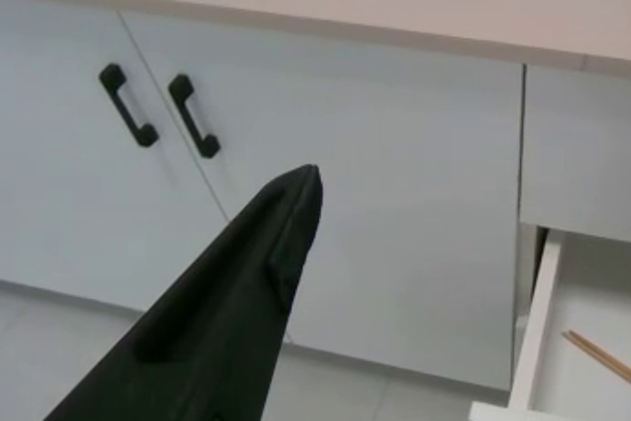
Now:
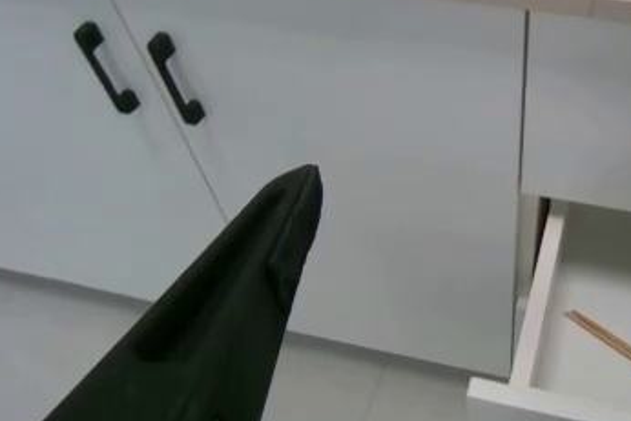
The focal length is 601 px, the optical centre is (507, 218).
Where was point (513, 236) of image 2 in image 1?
[513, 261]
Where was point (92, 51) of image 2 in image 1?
[115, 91]
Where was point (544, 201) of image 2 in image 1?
[542, 230]
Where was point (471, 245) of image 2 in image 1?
[473, 269]
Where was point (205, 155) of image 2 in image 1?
[220, 185]
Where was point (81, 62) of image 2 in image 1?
[104, 100]
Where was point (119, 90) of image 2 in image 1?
[139, 125]
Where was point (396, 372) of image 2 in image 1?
[400, 385]
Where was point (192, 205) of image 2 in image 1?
[205, 229]
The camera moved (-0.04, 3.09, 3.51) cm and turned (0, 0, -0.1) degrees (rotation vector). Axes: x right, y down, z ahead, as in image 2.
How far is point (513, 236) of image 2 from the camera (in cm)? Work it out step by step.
In image 1: (513, 261)
Lens distortion: small
Without the rotation = (513, 261) rotated by (0, 0, 0.1) degrees = (513, 261)
Parallax in y = 261 - 236 = 25 px
Pixels from centre = 261 - 218 = 43 px
Depth = (focal length × move down - pixels from centre × move ahead) / parallax = (601 × 3.09 - 43 × 3.51) / 25 = (1857.09 - 150.93) / 25 = 1706.16 / 25 = 68.2 cm
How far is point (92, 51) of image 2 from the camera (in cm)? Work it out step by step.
In image 1: (115, 91)
Lens distortion: small
Without the rotation = (115, 91) rotated by (0, 0, 0.1) degrees = (115, 90)
Parallax in y = 90 - 51 = 39 px
Pixels from centre = 90 - 218 = -128 px
Depth = (focal length × move down - pixels from centre × move ahead) / parallax = (601 × 3.09 - (-128) × 3.51) / 39 = (1857.09 - (-449.28)) / 39 = 2306.37 / 39 = 59.1 cm
